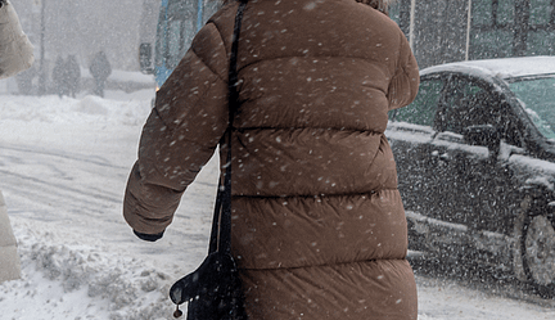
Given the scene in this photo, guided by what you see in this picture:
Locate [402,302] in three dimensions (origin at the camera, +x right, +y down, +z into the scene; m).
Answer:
(0.31, 0.35, 2.78)

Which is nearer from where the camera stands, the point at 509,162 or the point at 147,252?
the point at 509,162

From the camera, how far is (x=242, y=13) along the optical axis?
274 centimetres

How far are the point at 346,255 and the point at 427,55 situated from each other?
589 inches

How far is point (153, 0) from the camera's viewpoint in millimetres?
37138

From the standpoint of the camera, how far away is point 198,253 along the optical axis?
30.3 ft

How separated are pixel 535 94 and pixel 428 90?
3.32ft

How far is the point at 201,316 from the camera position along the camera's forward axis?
106 inches

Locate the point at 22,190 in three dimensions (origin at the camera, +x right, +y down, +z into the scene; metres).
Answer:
(-3.06, 0.37, 13.65)

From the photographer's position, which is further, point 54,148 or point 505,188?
point 54,148

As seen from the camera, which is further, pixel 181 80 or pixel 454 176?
pixel 454 176

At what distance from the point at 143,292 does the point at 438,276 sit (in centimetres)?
263

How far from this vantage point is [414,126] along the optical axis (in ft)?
28.1

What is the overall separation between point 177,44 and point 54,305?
1646 centimetres

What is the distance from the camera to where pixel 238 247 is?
271 cm

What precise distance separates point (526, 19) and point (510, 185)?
9125mm

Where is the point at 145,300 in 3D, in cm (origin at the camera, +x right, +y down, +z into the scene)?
(-73, 78, 632)

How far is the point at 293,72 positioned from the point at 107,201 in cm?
1039

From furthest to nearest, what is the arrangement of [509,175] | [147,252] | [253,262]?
[147,252] → [509,175] → [253,262]

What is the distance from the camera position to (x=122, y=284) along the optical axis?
6582 millimetres

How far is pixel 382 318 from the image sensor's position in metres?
2.73

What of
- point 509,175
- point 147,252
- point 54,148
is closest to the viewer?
point 509,175

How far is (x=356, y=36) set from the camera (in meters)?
2.75
